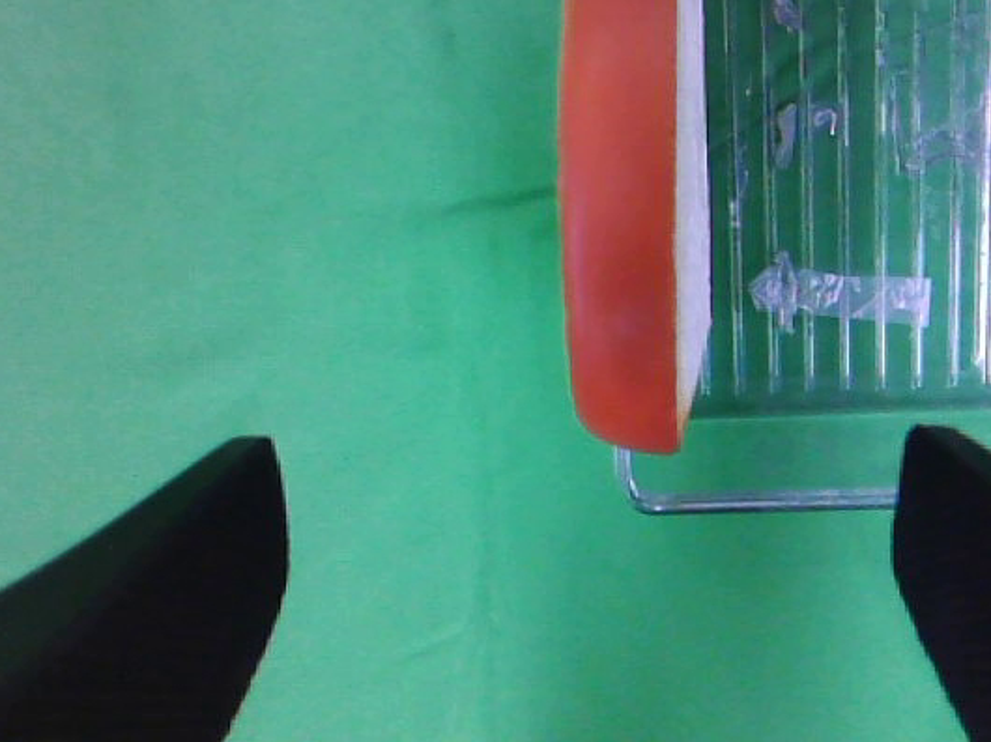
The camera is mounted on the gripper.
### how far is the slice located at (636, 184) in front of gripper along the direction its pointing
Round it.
about 4cm

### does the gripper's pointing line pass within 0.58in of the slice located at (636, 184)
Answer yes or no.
no

